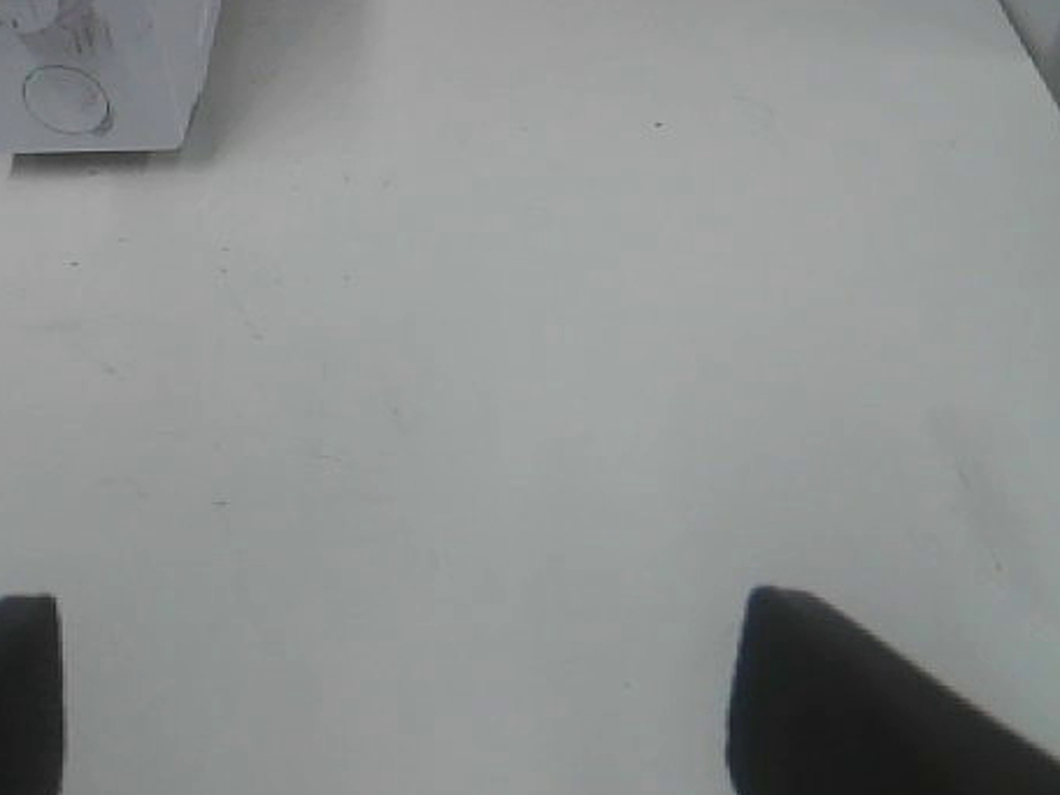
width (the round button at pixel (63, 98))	3.6 cm
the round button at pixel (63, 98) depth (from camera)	50.3 cm
